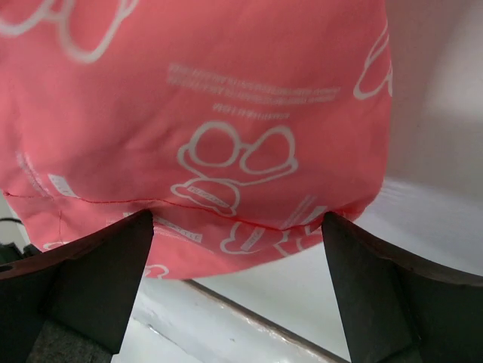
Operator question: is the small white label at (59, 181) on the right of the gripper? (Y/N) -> N.
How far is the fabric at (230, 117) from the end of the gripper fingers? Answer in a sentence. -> Right now, the fabric at (230, 117) is 59 millimeters from the gripper tips.
